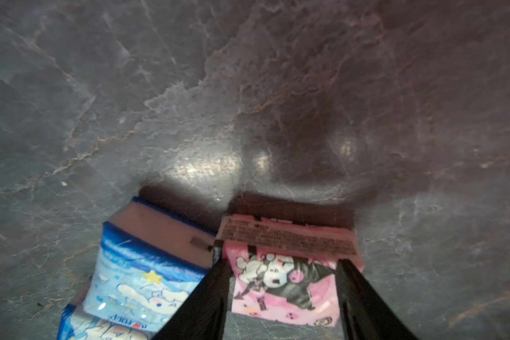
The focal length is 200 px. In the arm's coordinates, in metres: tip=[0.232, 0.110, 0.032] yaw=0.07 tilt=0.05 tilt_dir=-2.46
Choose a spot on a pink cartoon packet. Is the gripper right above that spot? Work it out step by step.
Pink cartoon packet: at (282, 257)
Spot straight below the gripper: (281, 272)
Offset right in the picture: about 0.001 m
Offset up in the picture: about 0.008 m
Picture right, in the arm's axes = (cos(yaw), sin(yaw)) = (cos(0.07), sin(0.07)) = (0.998, 0.070)
Picture up, in the arm's axes = (-sin(yaw), cos(yaw)) = (-0.070, 0.998)
Move = offset right * picture right + offset up * picture up = 0.001 * (0.998, 0.070) + 0.008 * (-0.070, 0.998) = (0.000, 0.008) m
New position = tip + move = (0.232, 0.110) + (0.000, 0.008) = (0.232, 0.118) m
Length of the move = sqrt(0.000^2 + 0.008^2) = 0.008 m
Lined up (within 0.02 m)? 0.008 < 0.02, so yes
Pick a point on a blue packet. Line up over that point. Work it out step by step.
Blue packet: at (154, 252)
Spot straight below the gripper: (281, 272)
Offset right in the picture: about -0.061 m
Offset up in the picture: about 0.008 m
Picture right, in the arm's axes = (cos(yaw), sin(yaw)) = (cos(0.07), sin(0.07)) = (0.998, 0.070)
Picture up, in the arm's axes = (-sin(yaw), cos(yaw)) = (-0.070, 0.998)
Move = offset right * picture right + offset up * picture up = -0.061 * (0.998, 0.070) + 0.008 * (-0.070, 0.998) = (-0.061, 0.004) m
New position = tip + move = (0.232, 0.110) + (-0.061, 0.004) = (0.171, 0.114) m
Length of the move = sqrt((-0.061)^2 + 0.004^2) = 0.061 m
Lined up already (within 0.02 m)? 0.061 >= 0.02, so no
